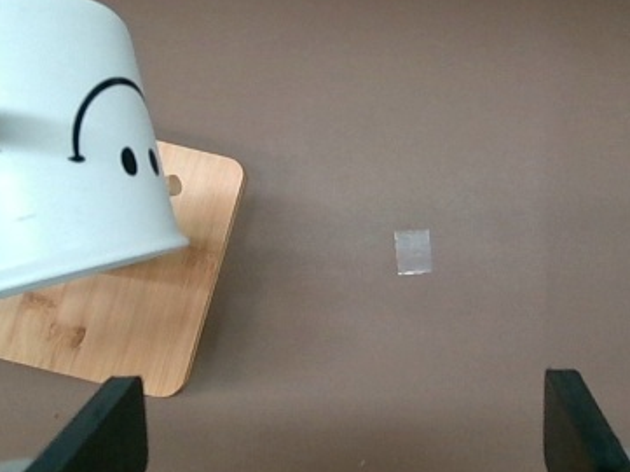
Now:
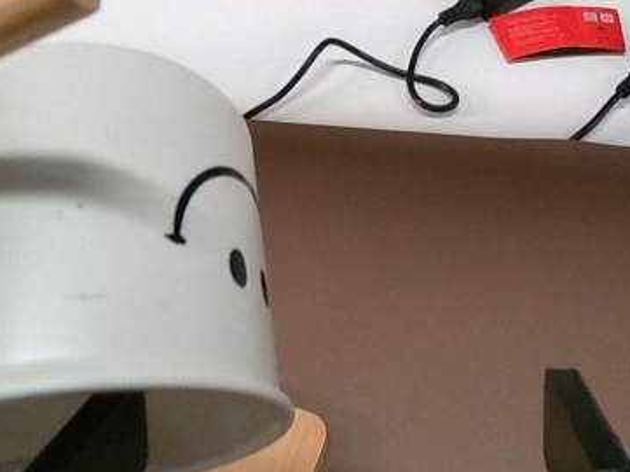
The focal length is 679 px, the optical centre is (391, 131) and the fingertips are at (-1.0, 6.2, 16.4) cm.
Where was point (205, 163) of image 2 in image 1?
[88, 85]
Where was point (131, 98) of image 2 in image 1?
[16, 45]
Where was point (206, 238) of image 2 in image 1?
[100, 149]
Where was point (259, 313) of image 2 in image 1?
[151, 186]
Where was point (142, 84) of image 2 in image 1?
[22, 29]
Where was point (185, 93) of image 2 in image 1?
[60, 21]
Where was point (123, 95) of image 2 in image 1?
[8, 44]
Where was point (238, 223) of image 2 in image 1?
[124, 124]
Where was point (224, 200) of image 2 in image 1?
[109, 110]
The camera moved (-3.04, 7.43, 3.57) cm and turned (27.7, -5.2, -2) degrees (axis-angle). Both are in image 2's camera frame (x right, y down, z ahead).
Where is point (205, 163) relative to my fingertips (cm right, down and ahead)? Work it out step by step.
In image 1: (88, 85)
Lens distortion: small
Without the rotation = (88, 85) rotated by (-27.7, 5.2, 2) degrees = (134, 416)
Shift in y = 416 - 163 = 253 px
Pixels from centre = 416 - 131 = 285 px
Depth = (focal length * move down - pixels from centre * move ahead) / shift = (679 * 7.43 - 285 * 3.57) / 253 = (5044.97 - 1017.45) / 253 = 4027.52 / 253 = 15.9 cm
Right of the camera = (x - centre x) * depth / focal length = (205 - 391) * 15.9 / 679 = -4.4 cm
Down from the camera = (y - centre y) * depth / focal length = (163 - 131) * 15.9 / 679 = 0.7 cm
Offset = (right, down, depth) - fingertips = (-4.4, 0.7, 15.9) - (-1.0, 6.2, 16.4) = (-3.4, -5.5, -0.5) cm
Between the fingers? no
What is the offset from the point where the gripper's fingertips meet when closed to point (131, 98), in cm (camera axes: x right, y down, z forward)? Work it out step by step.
In image 1: (16, 45)
Lens distortion: small
Without the rotation = (16, 45) rotated by (-27.7, 5.2, 2) degrees = (74, 368)
Shift in y = 368 - 98 = 270 px
Pixels from centre = 368 - 131 = 237 px
Depth = (focal length * move down - pixels from centre * move ahead) / shift = (679 * 7.43 - 237 * 3.57) / 270 = (5044.97 - 846.09) / 270 = 4198.88 / 270 = 15.6 cm
Right of the camera = (x - centre x) * depth / focal length = (131 - 391) * 15.6 / 679 = -6.0 cm
Down from the camera = (y - centre y) * depth / focal length = (98 - 131) * 15.6 / 679 = -0.8 cm
Offset = (right, down, depth) - fingertips = (-6.0, -0.8, 15.6) - (-1.0, 6.2, 16.4) = (-5.0, -7.0, -0.8) cm
Between the fingers? no
